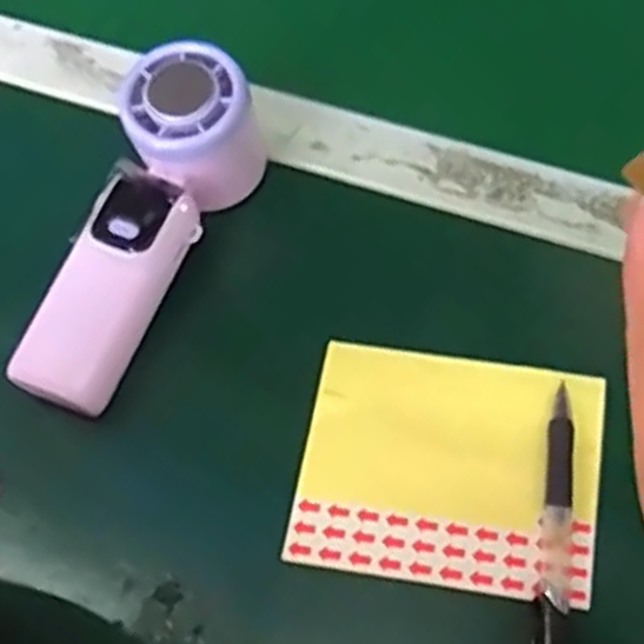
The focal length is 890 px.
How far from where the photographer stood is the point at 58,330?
0.381 meters

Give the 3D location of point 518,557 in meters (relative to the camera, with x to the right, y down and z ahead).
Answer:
(0.078, 0.093, 0.340)

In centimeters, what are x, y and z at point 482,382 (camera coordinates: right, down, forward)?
(6.8, 2.6, 37.5)

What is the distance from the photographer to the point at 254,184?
0.442 meters

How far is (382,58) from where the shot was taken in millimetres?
611

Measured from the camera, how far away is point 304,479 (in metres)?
0.363

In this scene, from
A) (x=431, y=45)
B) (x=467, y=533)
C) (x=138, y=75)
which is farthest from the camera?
(x=431, y=45)

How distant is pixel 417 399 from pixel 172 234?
12.7 centimetres

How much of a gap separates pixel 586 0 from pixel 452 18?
9.0 centimetres

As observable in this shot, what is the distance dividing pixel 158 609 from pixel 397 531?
0.322 ft

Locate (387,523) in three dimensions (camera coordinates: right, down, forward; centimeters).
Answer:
(2.7, 8.1, 35.2)

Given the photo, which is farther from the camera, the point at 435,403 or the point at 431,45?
the point at 431,45

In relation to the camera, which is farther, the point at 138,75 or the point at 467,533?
the point at 138,75

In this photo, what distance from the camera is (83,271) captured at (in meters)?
0.389

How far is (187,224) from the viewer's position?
400mm

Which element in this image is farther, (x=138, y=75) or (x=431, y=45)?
(x=431, y=45)

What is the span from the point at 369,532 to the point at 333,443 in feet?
0.135

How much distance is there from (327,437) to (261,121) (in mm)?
169

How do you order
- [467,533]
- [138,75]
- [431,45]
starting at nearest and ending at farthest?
[467,533], [138,75], [431,45]

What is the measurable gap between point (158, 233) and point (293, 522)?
0.136m

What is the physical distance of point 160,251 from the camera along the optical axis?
393 millimetres

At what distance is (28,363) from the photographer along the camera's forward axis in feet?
1.240

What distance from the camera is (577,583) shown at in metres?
0.332
